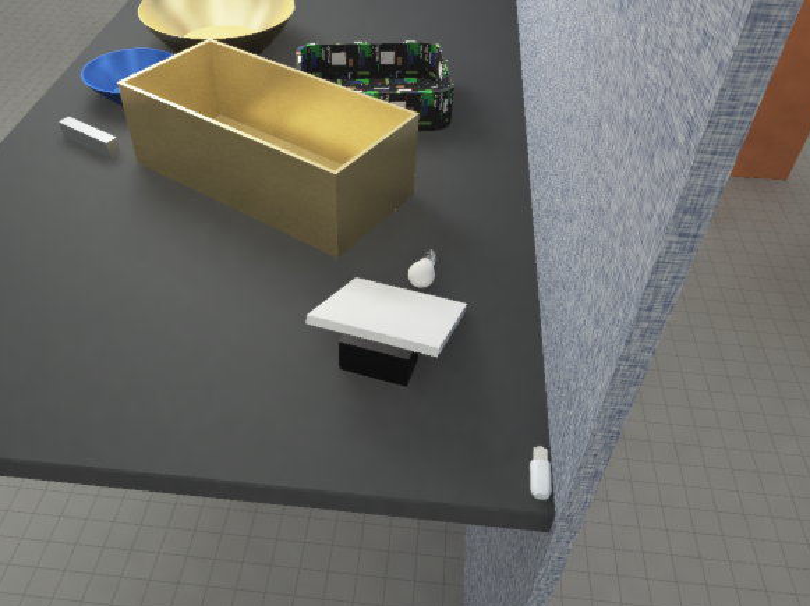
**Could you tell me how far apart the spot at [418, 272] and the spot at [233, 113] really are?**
0.443 meters

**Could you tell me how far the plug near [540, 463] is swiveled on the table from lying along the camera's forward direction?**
3°

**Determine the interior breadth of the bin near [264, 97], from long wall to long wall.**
0.153 meters

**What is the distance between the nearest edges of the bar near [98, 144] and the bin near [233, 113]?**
0.037 meters

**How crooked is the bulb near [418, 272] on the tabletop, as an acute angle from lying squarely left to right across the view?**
71°

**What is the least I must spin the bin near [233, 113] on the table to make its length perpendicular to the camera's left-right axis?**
59°

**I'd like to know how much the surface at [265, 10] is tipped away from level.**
49°

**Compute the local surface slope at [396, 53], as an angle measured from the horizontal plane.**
90°

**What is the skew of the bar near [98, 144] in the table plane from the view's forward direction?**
60°

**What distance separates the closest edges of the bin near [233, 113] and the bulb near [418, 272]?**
0.087 meters

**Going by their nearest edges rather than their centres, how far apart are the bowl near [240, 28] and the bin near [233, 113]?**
0.111 meters

